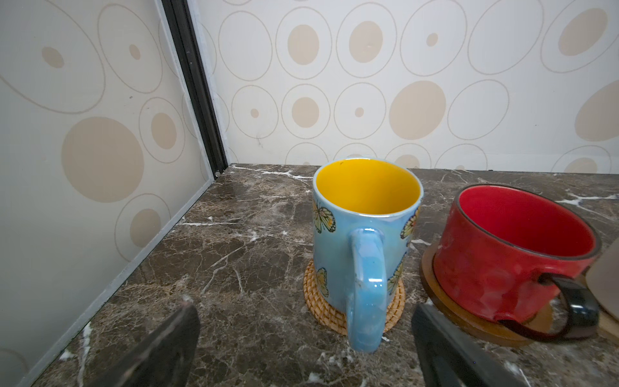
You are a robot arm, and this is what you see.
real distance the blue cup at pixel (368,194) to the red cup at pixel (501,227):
5.7 inches
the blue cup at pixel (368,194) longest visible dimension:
5.2 inches
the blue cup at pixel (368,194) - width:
2.8 inches
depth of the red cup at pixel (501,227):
8.7 inches
